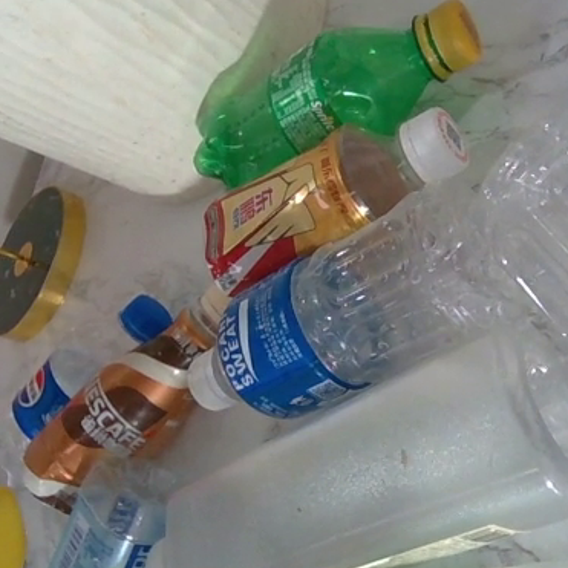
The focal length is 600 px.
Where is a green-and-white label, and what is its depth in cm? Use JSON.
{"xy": [306, 120], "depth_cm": 29.0}
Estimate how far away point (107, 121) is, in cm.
34.9
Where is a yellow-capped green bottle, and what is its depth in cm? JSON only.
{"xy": [357, 77], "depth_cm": 27.9}
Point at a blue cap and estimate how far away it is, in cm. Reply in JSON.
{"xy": [143, 319], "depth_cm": 38.0}
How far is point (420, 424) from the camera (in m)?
0.19
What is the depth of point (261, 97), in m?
0.31
